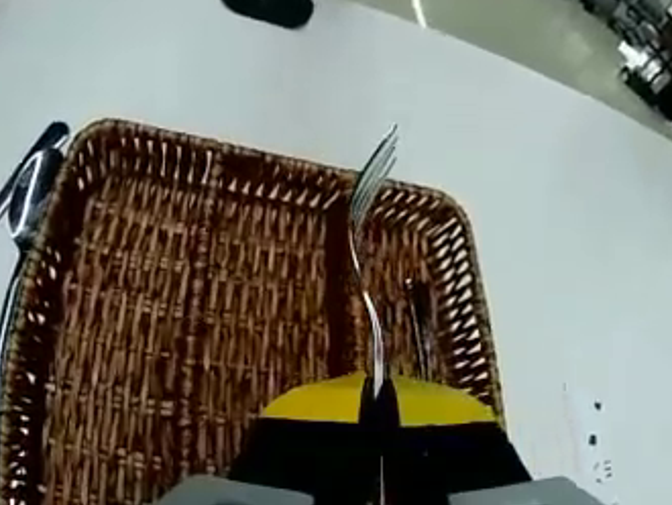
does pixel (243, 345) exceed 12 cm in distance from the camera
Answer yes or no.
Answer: yes
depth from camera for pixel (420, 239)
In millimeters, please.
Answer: 313 mm
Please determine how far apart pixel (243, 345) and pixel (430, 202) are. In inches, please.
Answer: 6.0 in
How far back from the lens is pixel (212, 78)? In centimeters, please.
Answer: 33.0 cm
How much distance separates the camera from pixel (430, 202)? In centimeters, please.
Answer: 28.2 cm
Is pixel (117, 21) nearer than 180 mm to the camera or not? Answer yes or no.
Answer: no
